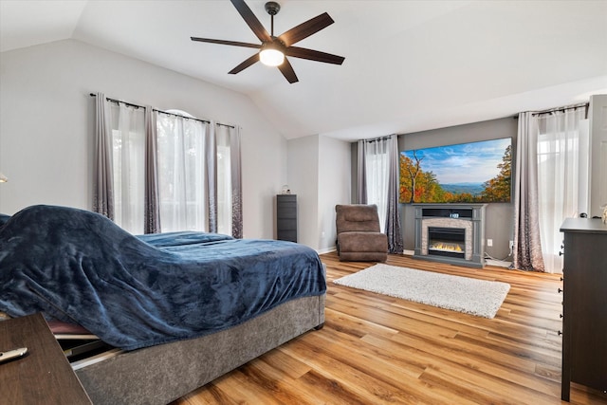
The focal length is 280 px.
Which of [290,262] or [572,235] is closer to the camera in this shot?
[572,235]

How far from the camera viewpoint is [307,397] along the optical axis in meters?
1.51

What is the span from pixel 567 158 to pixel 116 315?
5313 mm

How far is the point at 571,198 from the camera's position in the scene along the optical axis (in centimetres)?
384

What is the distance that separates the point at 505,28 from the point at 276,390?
3.78m

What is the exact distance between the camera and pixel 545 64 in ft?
9.98

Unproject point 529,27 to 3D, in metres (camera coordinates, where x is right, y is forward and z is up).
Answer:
(2.23, 2.75, 1.73)

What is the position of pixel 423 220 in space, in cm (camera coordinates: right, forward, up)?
(220, 513, -33)

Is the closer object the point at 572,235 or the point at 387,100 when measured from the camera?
the point at 572,235

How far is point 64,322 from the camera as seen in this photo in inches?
46.7

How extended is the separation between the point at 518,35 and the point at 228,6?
9.64 feet

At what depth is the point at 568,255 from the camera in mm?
1450

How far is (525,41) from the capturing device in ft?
9.46

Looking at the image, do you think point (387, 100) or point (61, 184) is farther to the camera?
point (387, 100)

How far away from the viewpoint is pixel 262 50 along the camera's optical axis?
2.50 meters

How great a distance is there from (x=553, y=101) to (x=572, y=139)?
2.01 ft

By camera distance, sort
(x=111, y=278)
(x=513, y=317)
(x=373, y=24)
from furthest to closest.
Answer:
(x=373, y=24) > (x=513, y=317) > (x=111, y=278)

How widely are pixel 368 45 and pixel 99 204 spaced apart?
3.78m

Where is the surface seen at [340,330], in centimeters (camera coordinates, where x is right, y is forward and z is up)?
(30, 229, -105)

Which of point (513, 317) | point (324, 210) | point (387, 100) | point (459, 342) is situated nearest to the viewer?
point (459, 342)

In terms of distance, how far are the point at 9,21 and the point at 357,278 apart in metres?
4.37

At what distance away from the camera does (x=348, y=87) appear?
13.8 feet

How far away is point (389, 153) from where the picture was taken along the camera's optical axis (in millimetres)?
5602
